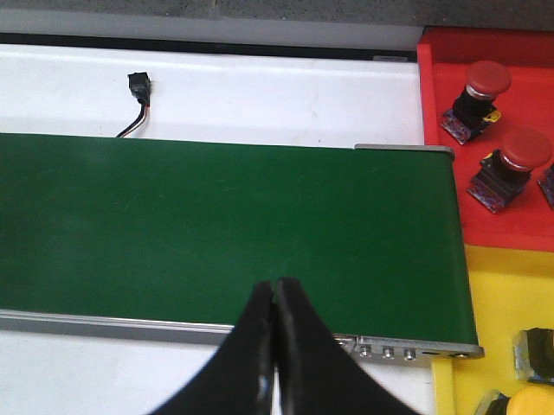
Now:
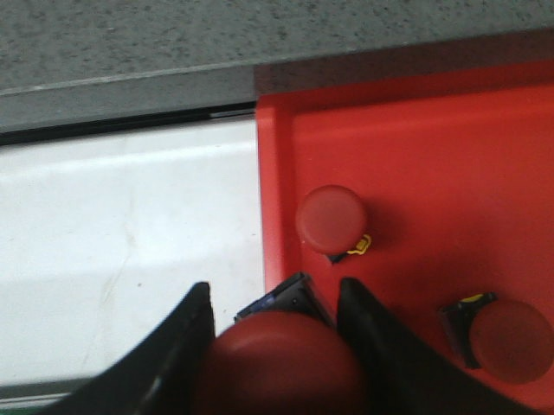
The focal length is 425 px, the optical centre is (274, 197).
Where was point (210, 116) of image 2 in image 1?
[373, 58]
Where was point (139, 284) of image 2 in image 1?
[319, 140]
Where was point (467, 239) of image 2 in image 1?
out of view
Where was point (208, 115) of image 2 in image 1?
[372, 56]
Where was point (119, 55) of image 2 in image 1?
out of view
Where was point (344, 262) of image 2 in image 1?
[471, 144]
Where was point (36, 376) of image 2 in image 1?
hidden
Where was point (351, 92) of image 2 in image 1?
[483, 43]
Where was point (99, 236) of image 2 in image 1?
[291, 110]
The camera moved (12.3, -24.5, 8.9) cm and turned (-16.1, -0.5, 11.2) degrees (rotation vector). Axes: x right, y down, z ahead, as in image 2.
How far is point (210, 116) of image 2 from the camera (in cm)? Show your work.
Same point in image 1: (373, 58)
Lens distortion: small
Without the rotation = (373, 58) rotated by (16.1, 0.5, -11.2) degrees = (346, -113)
Disparity in y = -113 − 116 = -229 px
Pixels from centre = -113 − 197 = -310 px
Depth = (focal length × move down − pixels from centre × move ahead) ÷ disparity = (425 × (-24.5) − (-310) × 8.9) ÷ (-229) = (-10412.5 − (-2759)) ÷ (-229) = -7653.5 ÷ (-229) = 33.4 cm
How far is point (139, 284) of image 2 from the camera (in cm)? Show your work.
Same point in image 1: (319, 140)
Lens distortion: small
Without the rotation = (319, 140) rotated by (16.1, 0.5, -11.2) degrees = (301, 2)
Disparity in y = 2 − 284 = -282 px
Pixels from centre = 2 − 197 = -195 px
Depth = (focal length × move down − pixels from centre × move ahead) ÷ disparity = (425 × (-24.5) − (-195) × 8.9) ÷ (-282) = (-10412.5 − (-1735.5)) ÷ (-282) = -8677 ÷ (-282) = 30.8 cm
